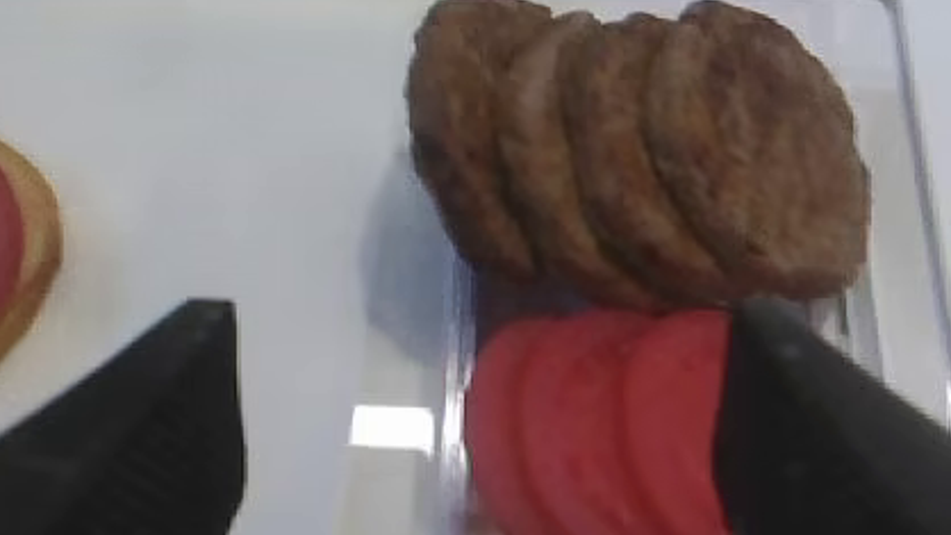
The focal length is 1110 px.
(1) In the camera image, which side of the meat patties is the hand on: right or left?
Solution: left
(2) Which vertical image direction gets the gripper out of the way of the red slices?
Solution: up
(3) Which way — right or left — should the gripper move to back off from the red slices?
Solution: left
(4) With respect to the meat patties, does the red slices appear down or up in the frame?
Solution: down
